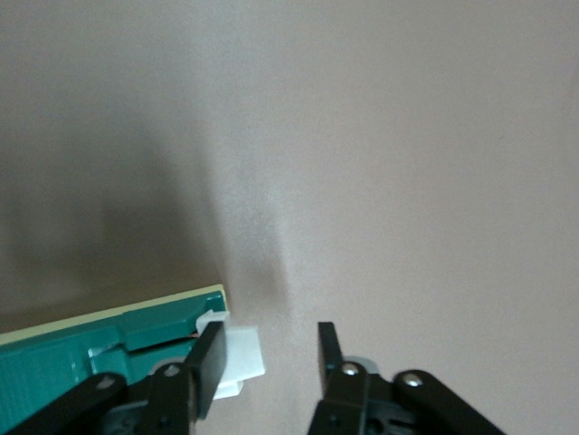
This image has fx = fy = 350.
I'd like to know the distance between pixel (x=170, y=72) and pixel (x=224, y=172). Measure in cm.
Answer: I get 6.4 cm.
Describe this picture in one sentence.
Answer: Two black gripper fingers show at the bottom of the view, with a teal object that has a pale yellow edge and a white piece near the left one, against a plain grey surface.
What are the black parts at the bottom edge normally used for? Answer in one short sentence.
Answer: They are gripper fingers used for grasping and holding objects.
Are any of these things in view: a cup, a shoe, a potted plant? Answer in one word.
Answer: No
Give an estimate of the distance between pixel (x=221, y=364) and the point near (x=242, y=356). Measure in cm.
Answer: Close to 1.0 cm.
